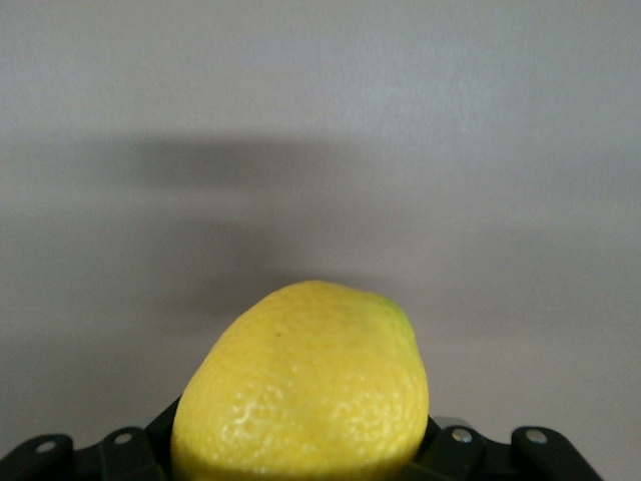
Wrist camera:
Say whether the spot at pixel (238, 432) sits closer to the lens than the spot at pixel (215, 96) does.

Yes

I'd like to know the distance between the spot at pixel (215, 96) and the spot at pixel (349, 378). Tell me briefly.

Just about 0.192 m.

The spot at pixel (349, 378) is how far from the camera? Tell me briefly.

Roughly 0.096 m from the viewpoint.

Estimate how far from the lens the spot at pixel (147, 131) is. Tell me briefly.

It's roughly 0.235 m from the lens.

